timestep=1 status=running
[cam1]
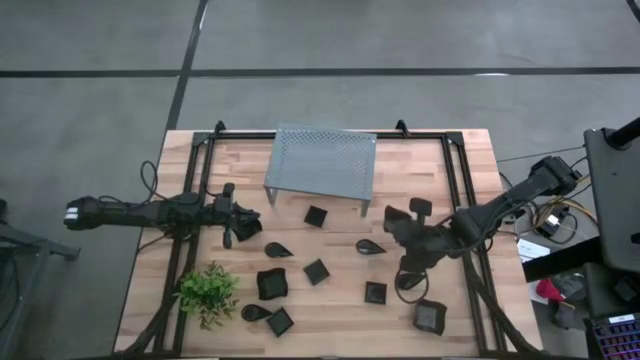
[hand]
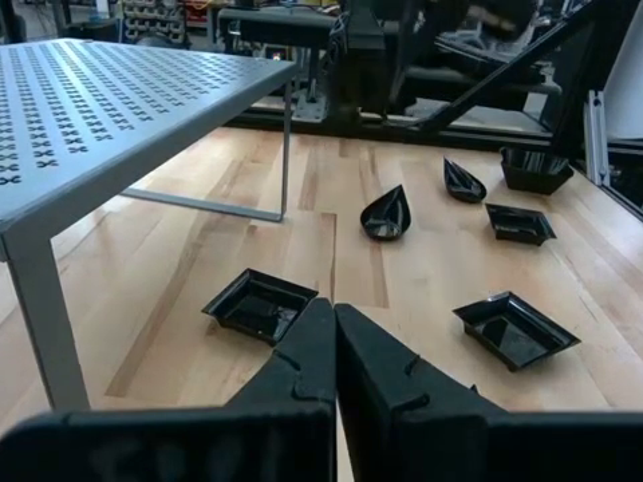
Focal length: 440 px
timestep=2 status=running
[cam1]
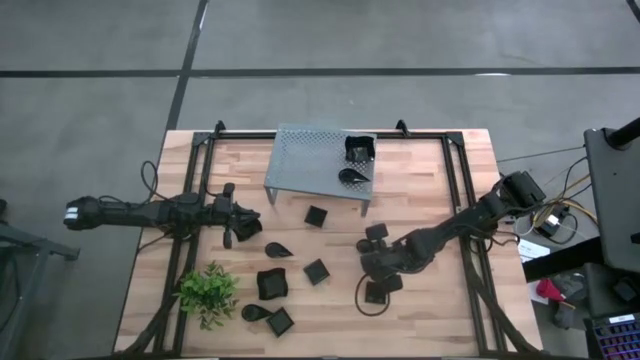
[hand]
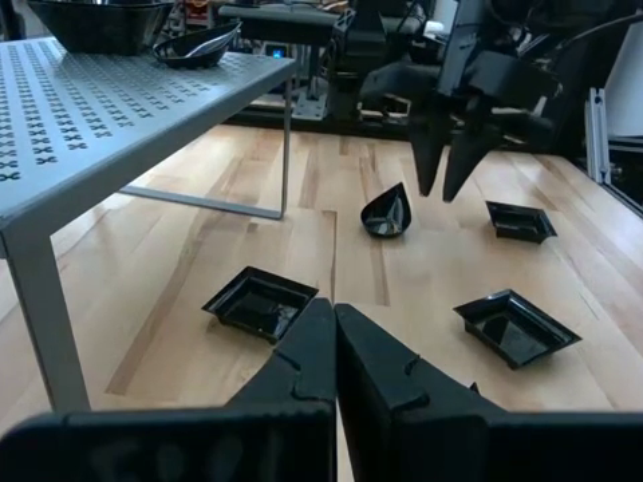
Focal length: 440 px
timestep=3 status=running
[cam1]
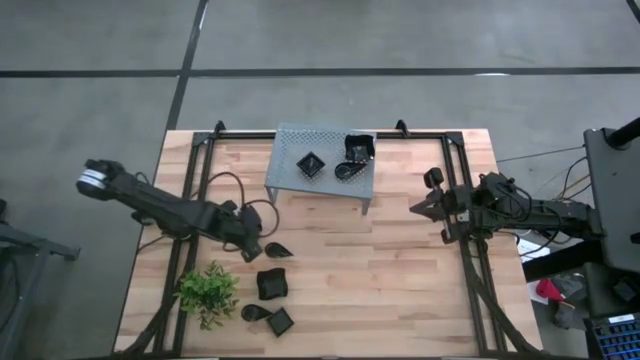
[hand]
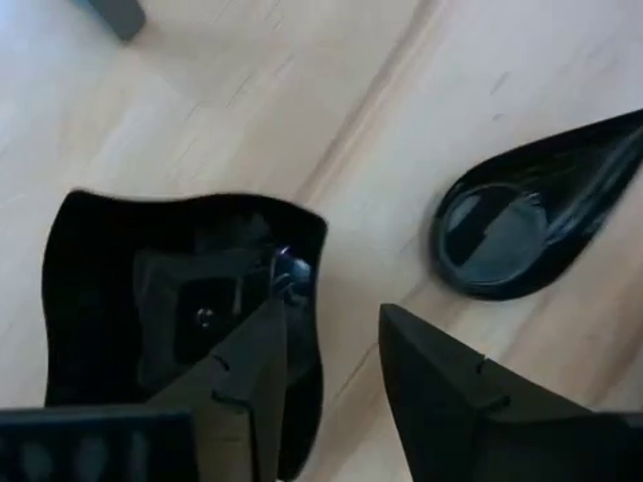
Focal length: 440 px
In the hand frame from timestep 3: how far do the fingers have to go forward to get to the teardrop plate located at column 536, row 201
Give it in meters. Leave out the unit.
0.067
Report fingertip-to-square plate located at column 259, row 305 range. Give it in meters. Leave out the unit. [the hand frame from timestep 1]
0.223
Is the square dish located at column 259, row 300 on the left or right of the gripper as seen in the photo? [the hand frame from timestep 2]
left
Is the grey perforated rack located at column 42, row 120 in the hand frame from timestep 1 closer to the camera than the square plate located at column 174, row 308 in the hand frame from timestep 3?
no
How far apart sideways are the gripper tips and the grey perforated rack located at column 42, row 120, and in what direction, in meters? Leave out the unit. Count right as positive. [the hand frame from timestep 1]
-0.127
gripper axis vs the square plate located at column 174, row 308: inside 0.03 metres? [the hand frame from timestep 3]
no
